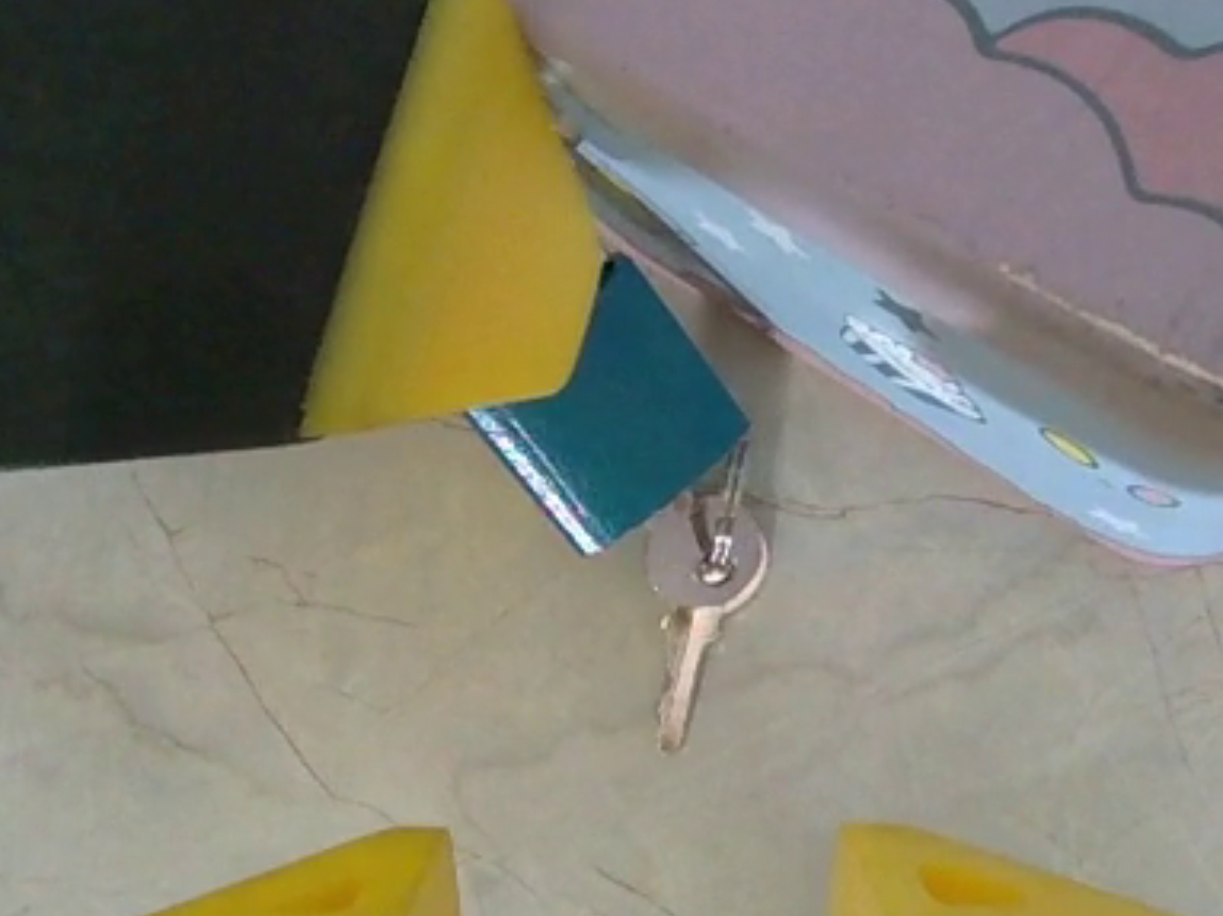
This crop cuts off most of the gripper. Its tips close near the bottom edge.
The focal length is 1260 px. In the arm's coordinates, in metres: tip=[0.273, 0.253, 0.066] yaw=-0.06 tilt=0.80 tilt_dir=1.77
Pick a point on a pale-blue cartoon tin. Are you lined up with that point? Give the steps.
Pale-blue cartoon tin: pixel (1119, 1)
Where the gripper would land if lowered vertically: (765, 864)
Error right in the image ~ 0.038 m
Error up in the image ~ 0.053 m
Image right, in the arm's axes = (cos(yaw), sin(yaw)) = (cos(-0.06), sin(-0.06)) = (0.998, -0.060)
Image up, in the arm's axes = (-sin(yaw), cos(yaw)) = (0.060, 0.998)
Move = error right * image right + error up * image up = 0.038 * (0.998, -0.060) + 0.053 * (0.060, 0.998) = (0.041, 0.051) m
Target = tip + move = (0.273, 0.253) + (0.041, 0.051) = (0.314, 0.304) m
Length of the move = sqrt(0.041**2 + 0.051**2) = 0.065 m
Lined up (within 0.02 m)? 0.065 >= 0.02, so no
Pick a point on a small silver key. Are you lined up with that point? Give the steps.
Small silver key: pixel (694, 617)
Where the gripper would land if lowered vertically: (765, 864)
Error right in the image ~ -0.007 m
Error up in the image ~ 0.029 m
Image right, in the arm's axes = (cos(yaw), sin(yaw)) = (cos(-0.06), sin(-0.06)) = (0.998, -0.060)
Image up, in the arm's axes = (-sin(yaw), cos(yaw)) = (0.060, 0.998)
Move = error right * image right + error up * image up = -0.007 * (0.998, -0.060) + 0.029 * (0.060, 0.998) = (-0.005, 0.029) m
Target = tip + move = (0.273, 0.253) + (-0.005, 0.029) = (0.268, 0.282) m
Length of the move = sqrt((-0.005)**2 + 0.029**2) = 0.029 m
Lined up (within 0.02 m)? 0.029 >= 0.02, so no
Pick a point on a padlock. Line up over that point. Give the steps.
Padlock: pixel (617, 416)
Where the gripper would land if lowered vertically: (765, 864)
Error right in the image ~ -0.009 m
Error up in the image ~ 0.047 m
Image right, in the arm's axes = (cos(yaw), sin(yaw)) = (cos(-0.06), sin(-0.06)) = (0.998, -0.060)
Image up, in the arm's axes = (-sin(yaw), cos(yaw)) = (0.060, 0.998)
Move = error right * image right + error up * image up = -0.009 * (0.998, -0.060) + 0.047 * (0.060, 0.998) = (-0.006, 0.047) m
Target = tip + move = (0.273, 0.253) + (-0.006, 0.047) = (0.267, 0.300) m
Length of the move = sqrt((-0.006)**2 + 0.047**2) = 0.047 m
Lined up before moving (within 0.02 m)? 0.047 >= 0.02, so no
